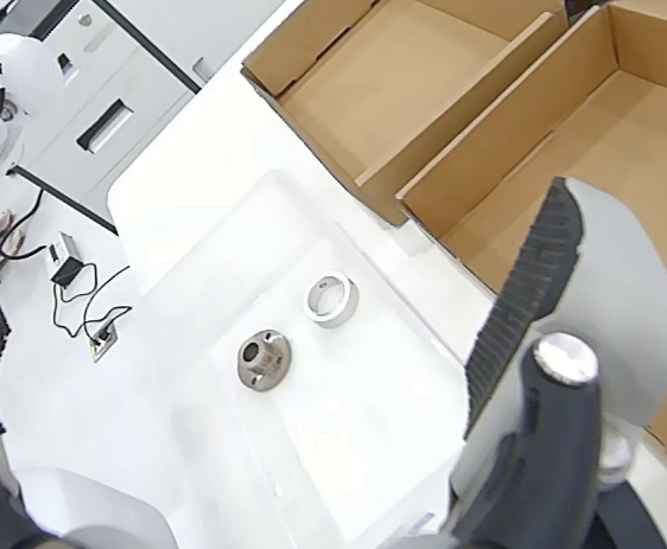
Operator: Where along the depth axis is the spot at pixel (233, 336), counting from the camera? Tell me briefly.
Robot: The spot at pixel (233, 336) appears at a camera distance of 22.5 in.
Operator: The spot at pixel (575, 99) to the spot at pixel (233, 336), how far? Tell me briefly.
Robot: From the spot at pixel (575, 99) to the spot at pixel (233, 336) it is 14.8 in.
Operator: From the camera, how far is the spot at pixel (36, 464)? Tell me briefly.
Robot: The distance from the camera to the spot at pixel (36, 464) is 76.1 in.
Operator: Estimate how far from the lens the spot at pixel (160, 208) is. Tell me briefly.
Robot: In this image, the depth of the spot at pixel (160, 208) is roughly 29.5 in.
